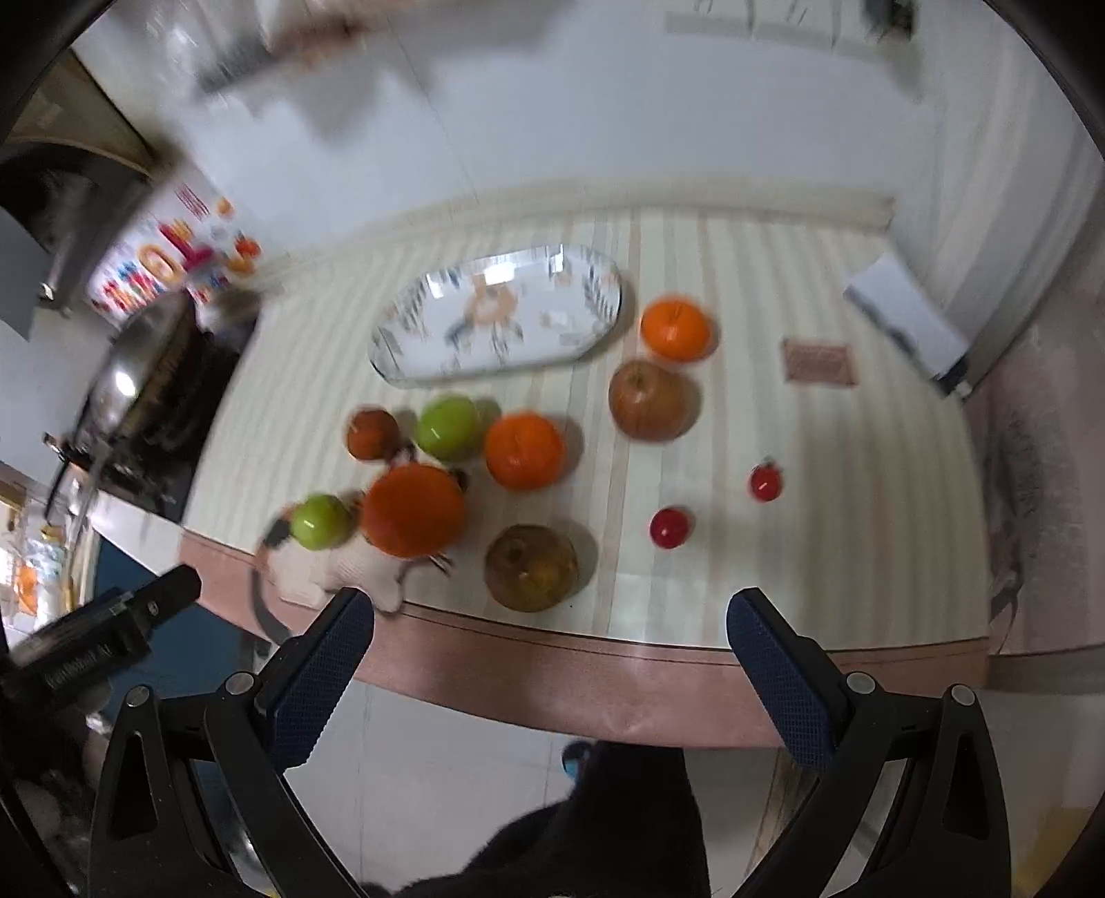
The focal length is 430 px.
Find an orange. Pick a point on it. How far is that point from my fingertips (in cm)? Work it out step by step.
Where the fingertips would meet: pixel (553, 586), depth ≈ 12.9 cm
Orange: pixel (523, 447), depth ≈ 31.3 cm
Forward = object depth − fingertip depth = 31.3 − 12.9 = 18.4 cm
Right of the fingertips ≈ -2.0 cm
Down from the fingertips ≈ -5.2 cm
Distance = √(forward² + right² + down²) = √(18.4² + (-2.0)² + (-5.2)²) = 19.2 cm
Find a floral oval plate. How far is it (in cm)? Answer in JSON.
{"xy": [543, 304], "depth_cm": 41.9}
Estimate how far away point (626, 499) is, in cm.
32.9
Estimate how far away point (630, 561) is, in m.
0.310
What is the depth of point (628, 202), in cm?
44.6
